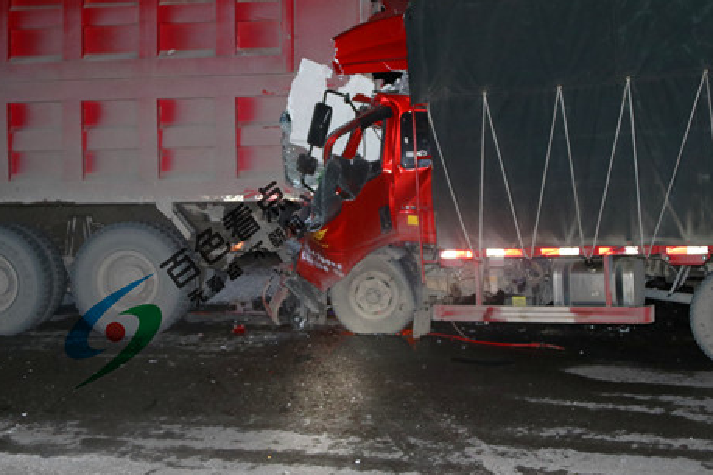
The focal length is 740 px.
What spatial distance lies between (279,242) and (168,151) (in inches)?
64.3

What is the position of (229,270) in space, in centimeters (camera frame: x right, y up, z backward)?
(-158, -41, -917)

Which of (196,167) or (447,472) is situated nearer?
(447,472)

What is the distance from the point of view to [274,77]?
8.12 metres

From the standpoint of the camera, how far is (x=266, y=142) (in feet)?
27.0

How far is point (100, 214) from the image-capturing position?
29.0ft

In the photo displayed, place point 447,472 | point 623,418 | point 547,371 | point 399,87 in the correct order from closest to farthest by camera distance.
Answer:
point 447,472 < point 623,418 < point 547,371 < point 399,87

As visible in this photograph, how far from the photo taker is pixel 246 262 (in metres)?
11.0

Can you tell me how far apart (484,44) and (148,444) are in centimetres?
462

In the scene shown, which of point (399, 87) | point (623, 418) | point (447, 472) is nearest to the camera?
point (447, 472)

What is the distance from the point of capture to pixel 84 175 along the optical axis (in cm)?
838

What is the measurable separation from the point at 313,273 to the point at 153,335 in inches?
80.5

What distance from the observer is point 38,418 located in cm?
536

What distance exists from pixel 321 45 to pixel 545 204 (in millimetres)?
3018

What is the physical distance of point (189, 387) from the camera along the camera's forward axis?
621 cm

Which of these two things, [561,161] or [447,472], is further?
[561,161]

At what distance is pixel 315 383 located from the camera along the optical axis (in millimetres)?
6257

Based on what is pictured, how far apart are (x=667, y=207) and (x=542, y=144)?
3.94 ft

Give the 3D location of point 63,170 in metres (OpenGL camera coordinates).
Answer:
(-3.41, 0.78, -8.38)

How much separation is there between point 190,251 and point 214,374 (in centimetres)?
237

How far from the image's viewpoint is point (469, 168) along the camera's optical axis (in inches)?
281

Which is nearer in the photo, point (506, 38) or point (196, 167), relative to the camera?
point (506, 38)

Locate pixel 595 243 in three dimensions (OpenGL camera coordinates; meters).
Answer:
(2.18, -0.05, -6.91)
